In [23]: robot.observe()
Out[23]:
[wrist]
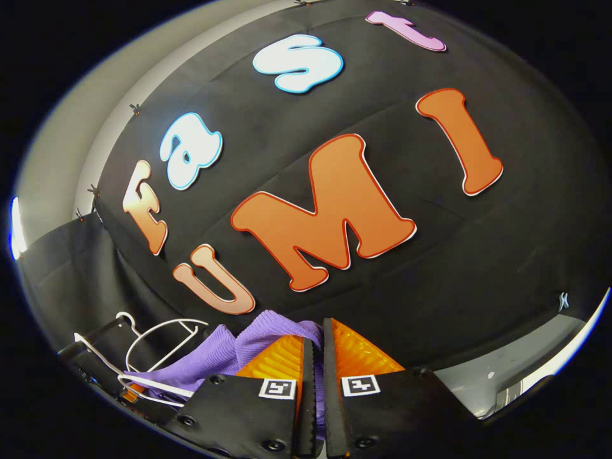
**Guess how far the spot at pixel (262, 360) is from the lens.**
3.3 inches

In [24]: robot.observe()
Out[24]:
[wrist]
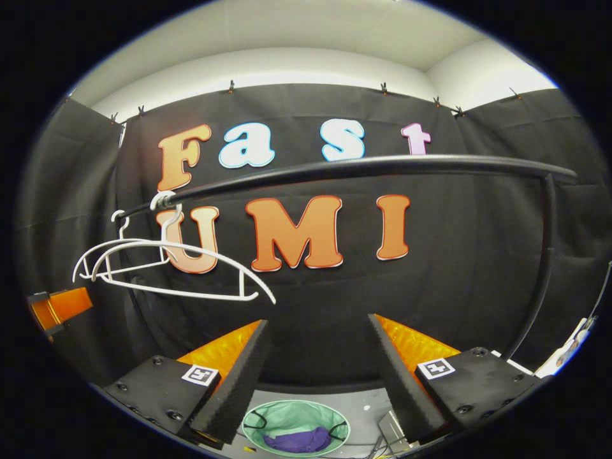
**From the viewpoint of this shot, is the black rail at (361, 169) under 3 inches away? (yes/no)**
no

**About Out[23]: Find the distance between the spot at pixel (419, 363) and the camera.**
28.1 inches

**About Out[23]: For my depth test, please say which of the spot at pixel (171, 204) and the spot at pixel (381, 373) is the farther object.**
the spot at pixel (171, 204)

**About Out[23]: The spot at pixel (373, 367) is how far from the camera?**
2.9 inches

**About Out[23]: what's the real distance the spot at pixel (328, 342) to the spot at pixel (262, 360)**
1.6 inches

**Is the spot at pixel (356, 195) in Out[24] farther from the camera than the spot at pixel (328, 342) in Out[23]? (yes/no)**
yes

